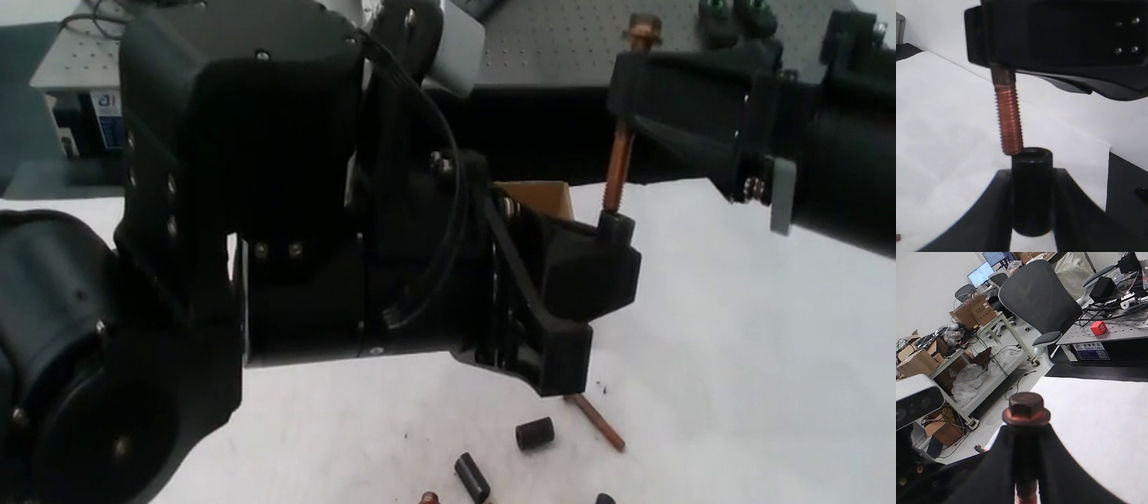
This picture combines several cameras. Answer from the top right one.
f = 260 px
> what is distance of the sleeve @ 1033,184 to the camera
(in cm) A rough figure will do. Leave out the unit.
11
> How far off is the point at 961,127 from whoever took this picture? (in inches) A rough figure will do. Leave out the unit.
22
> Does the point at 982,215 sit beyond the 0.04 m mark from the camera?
yes
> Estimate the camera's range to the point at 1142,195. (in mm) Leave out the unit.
619
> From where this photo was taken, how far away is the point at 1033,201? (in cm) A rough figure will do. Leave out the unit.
11
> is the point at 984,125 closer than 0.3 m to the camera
no
